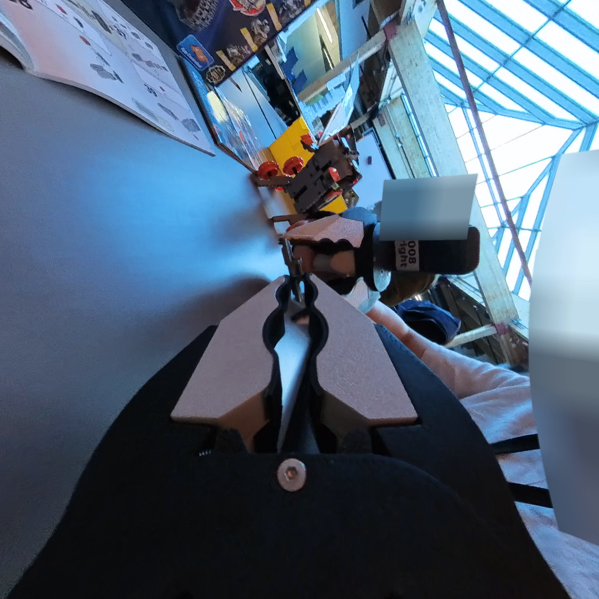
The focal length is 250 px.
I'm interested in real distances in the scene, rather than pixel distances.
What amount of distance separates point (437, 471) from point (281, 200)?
20.59 inches

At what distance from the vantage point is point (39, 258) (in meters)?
0.102

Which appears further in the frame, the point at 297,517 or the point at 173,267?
the point at 173,267

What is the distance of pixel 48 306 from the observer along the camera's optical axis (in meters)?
0.099

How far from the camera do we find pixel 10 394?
80 millimetres

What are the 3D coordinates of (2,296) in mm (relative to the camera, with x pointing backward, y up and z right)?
(-88, 1, -104)

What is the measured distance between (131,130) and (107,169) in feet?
0.187

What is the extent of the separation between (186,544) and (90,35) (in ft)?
0.970

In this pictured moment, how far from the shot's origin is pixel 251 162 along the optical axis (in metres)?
0.423

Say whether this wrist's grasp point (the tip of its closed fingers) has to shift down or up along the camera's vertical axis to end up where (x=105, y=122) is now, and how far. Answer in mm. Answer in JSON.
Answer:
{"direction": "up", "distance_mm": 102}

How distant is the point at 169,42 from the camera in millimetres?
311

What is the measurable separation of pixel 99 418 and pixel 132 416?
0.169 ft

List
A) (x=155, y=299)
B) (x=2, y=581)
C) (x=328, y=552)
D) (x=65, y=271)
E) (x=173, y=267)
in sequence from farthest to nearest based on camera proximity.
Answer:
(x=173, y=267), (x=155, y=299), (x=65, y=271), (x=2, y=581), (x=328, y=552)

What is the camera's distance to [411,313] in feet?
4.396

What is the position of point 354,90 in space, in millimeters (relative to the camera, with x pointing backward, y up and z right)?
(-1347, 1118, 293)

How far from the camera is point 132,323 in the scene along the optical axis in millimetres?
126

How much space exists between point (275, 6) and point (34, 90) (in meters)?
0.357

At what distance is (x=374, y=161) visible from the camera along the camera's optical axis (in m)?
3.711

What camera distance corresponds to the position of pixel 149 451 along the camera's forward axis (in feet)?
0.190

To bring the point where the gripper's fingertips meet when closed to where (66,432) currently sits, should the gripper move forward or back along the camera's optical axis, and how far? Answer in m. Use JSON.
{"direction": "back", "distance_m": 0.064}

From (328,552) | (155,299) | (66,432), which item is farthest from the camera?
(155,299)

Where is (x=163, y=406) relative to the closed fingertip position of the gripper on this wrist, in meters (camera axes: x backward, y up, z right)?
(0.085, -0.043, -0.036)

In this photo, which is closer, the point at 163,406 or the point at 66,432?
the point at 163,406

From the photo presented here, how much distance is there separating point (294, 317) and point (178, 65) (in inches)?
14.41

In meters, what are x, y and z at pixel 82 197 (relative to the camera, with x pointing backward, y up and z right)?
(-0.130, 0.053, -0.112)

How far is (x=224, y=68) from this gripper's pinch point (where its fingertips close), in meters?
0.420

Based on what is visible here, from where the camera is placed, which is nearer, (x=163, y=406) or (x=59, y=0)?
(x=163, y=406)
